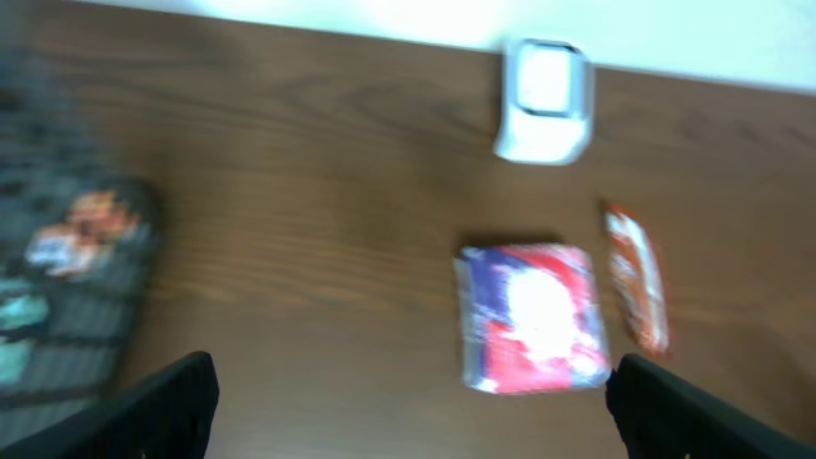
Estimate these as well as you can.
Question: Horizontal alignment with the package located at 533,346 requires moving which way, left or right?
Answer: right

Question: tcp to the package located at 533,346 along the approach axis, how far
Write numbers in words.
Answer: twenty-two centimetres

